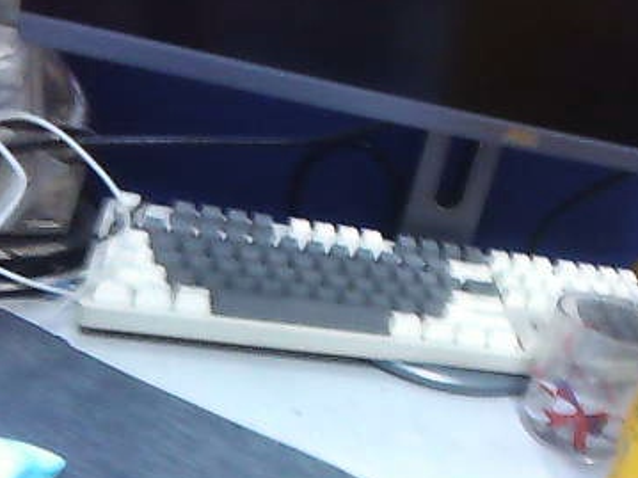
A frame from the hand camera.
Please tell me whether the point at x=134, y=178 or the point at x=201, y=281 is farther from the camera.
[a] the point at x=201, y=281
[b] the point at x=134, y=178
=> b
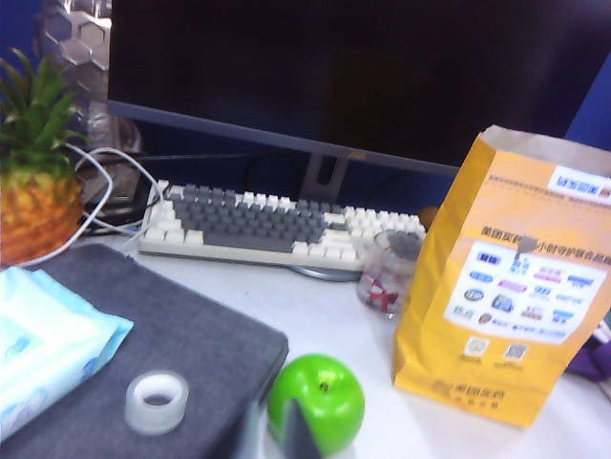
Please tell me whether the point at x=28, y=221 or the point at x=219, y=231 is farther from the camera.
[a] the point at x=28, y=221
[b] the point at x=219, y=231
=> b
